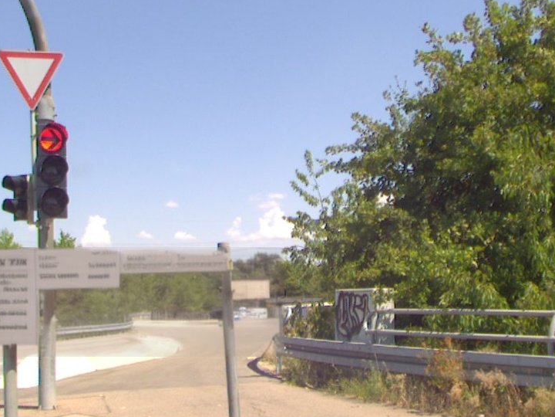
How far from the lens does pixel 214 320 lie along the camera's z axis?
4.89m

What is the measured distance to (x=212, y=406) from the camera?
900cm

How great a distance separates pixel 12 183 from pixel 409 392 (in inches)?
216

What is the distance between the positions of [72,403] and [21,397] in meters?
1.31

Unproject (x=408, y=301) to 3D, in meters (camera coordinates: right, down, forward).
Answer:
(1.74, 1.19, 10.08)

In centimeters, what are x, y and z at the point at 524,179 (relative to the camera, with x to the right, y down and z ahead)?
(272, -29, 850)

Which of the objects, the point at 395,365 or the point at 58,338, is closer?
the point at 58,338

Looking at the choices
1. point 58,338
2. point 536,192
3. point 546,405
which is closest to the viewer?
point 58,338

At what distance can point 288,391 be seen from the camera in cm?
1001

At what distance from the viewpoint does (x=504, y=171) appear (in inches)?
396

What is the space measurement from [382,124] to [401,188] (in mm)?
995

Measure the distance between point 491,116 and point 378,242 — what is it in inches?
96.1

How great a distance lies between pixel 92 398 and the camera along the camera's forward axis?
33.0 feet

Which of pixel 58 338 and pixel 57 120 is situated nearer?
pixel 58 338

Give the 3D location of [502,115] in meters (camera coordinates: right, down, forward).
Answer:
(3.34, -1.30, 11.61)

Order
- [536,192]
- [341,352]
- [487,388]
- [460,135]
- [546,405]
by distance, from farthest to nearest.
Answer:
1. [460,135]
2. [341,352]
3. [536,192]
4. [487,388]
5. [546,405]

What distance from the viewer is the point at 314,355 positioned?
10879 millimetres

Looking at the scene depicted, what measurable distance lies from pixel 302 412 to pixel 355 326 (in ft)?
7.94

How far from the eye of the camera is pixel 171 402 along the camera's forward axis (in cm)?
943

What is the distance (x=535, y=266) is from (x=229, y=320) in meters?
6.04

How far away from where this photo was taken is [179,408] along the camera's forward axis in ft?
29.2

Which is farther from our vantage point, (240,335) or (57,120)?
(57,120)

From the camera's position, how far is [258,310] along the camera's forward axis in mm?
5109
